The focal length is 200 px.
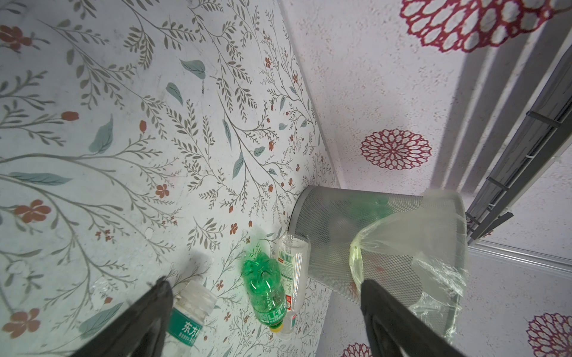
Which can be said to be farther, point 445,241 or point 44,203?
point 445,241

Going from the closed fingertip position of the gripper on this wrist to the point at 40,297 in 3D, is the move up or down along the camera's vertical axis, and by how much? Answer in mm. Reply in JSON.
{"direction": "down", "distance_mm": 34}

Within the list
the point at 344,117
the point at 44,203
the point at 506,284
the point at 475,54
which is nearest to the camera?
the point at 44,203

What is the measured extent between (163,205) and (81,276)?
0.269 feet

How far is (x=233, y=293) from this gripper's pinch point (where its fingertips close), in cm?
27.0

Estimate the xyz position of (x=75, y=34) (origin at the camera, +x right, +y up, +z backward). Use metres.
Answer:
(-0.144, 0.100, -0.148)

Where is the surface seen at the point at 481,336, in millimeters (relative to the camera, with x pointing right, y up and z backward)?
(674, -473, -635)

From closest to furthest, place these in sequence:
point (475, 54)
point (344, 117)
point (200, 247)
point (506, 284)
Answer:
point (200, 247) → point (475, 54) → point (344, 117) → point (506, 284)

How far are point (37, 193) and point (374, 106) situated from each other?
21.99 inches

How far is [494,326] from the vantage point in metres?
0.633

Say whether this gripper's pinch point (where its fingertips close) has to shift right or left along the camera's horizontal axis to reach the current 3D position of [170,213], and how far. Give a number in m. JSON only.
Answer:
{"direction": "left", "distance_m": 0.109}

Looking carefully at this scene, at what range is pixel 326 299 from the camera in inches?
30.70

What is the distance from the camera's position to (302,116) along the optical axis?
0.449 m

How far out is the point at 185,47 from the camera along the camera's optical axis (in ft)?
0.711

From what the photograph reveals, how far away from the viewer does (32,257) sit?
14.4 centimetres

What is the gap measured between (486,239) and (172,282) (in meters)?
0.996

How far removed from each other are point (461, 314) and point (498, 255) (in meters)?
0.232

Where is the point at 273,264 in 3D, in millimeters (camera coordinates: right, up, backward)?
(6, -132, -320)

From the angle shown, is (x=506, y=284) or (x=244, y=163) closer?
(x=244, y=163)

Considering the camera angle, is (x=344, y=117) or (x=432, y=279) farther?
(x=344, y=117)

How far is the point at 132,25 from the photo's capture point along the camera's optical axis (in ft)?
0.579

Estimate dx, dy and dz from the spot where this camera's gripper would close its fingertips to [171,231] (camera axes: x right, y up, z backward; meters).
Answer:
(-0.110, -0.007, -0.134)

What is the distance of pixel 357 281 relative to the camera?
1.117 ft

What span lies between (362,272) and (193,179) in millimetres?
312

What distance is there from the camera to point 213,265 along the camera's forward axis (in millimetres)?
285

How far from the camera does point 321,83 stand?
482mm

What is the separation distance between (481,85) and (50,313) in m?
0.633
